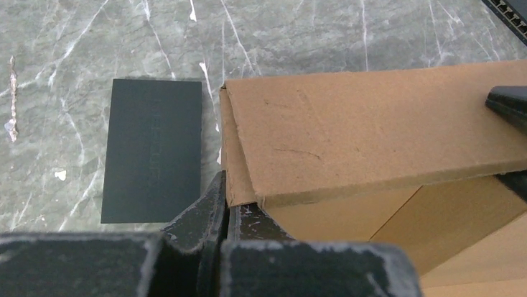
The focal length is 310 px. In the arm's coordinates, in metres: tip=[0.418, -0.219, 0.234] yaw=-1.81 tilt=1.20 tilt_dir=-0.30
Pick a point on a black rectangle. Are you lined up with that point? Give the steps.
Black rectangle: at (152, 159)
Spot straight below the gripper: (233, 179)
Gap right in the image ≈ -0.066 m
Gap up in the image ≈ 0.054 m
Image right, in the arm's axes = (cos(yaw), sin(yaw)) = (cos(-1.81), sin(-1.81)) = (-0.237, -0.972)
Image up, in the arm's axes = (-sin(yaw), cos(yaw)) = (0.972, -0.237)
Move = gap right × image right + gap up × image up = -0.066 × (-0.237, -0.972) + 0.054 × (0.972, -0.237) = (0.068, 0.051) m
Target = tip + move = (0.418, -0.219) + (0.068, 0.051) = (0.486, -0.168) m
Distance to move = √(0.068² + 0.051²) = 0.085 m
Lined up (within 0.02 m)? 0.085 ≥ 0.02, so no
